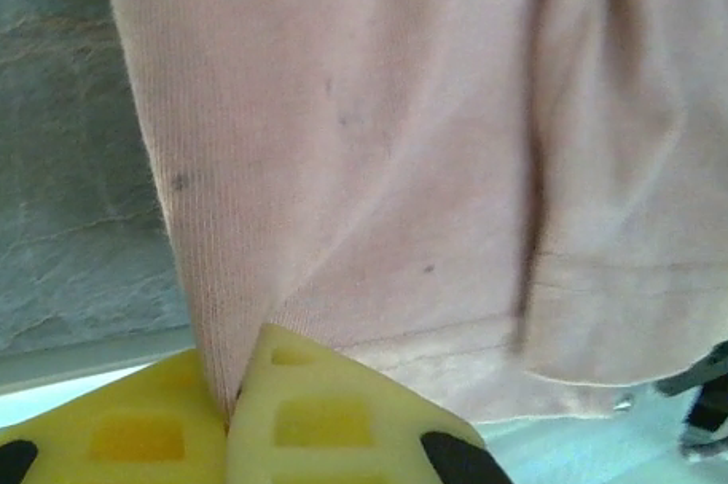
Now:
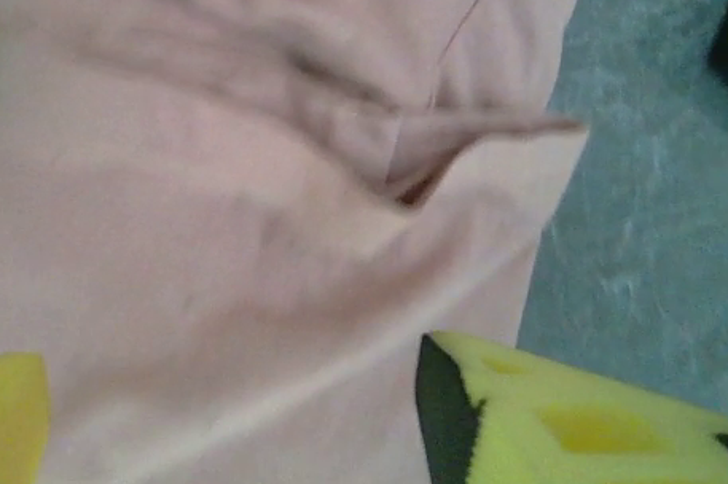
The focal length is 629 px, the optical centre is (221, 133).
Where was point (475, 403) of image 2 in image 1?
on the gripper
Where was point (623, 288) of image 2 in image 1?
out of view
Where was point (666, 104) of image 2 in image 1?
out of view
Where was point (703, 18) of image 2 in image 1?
out of view
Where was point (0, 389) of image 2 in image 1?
on the gripper
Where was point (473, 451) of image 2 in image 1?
on the gripper
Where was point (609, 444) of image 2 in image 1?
on the gripper
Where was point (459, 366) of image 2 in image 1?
on the gripper
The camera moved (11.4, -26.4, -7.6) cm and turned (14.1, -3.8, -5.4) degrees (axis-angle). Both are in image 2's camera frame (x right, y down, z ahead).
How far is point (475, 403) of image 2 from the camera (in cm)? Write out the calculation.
Match in image 1: it moves with the camera, so can't triangulate
Depth by eye ≈ 7.3 cm
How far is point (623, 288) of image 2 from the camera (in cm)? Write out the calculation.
Match in image 1: out of view, so can't triangulate
Depth by eye ≈ 31.7 cm
